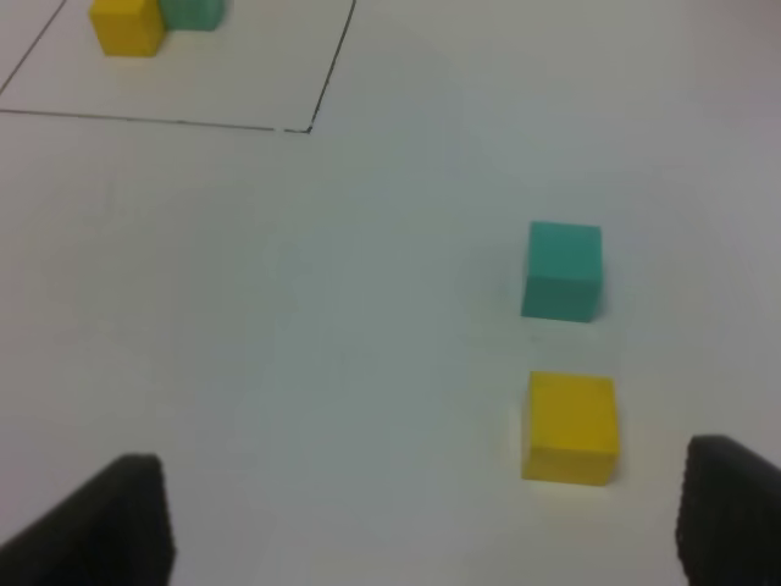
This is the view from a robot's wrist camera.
<question>How distant is the teal-green plain cube @ (565, 250) from the gripper fingertips? Measure in inches. Just the number.</question>
<answer>12.3</answer>
<question>Does the yellow cube @ (570, 418) appear on the left or right relative to the tool tip?</question>
<answer>right</answer>
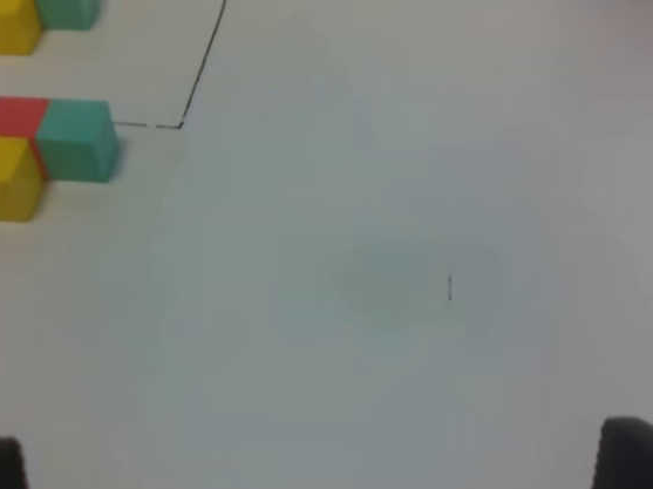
<question>How distant is the red cube @ (11, 116) from the gripper fingertips? Measure in inches. Just the number.</question>
<answer>17.2</answer>
<question>Does the teal cube @ (75, 137) appear on the left or right relative to the tool tip?</question>
<answer>left</answer>
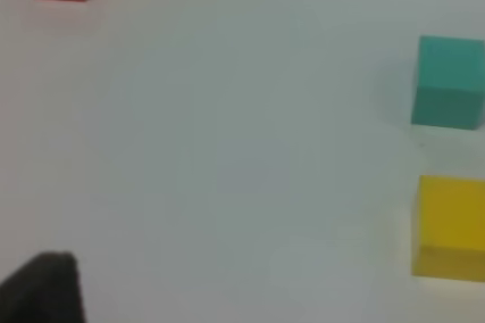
<question>How distant is the teal-green plain cube @ (450, 99) from the gripper fingertips? Measure in inches. Just the number.</question>
<answer>11.9</answer>
<question>Does the yellow cube @ (457, 218) appear on the left or right relative to the tool tip?</question>
<answer>right</answer>
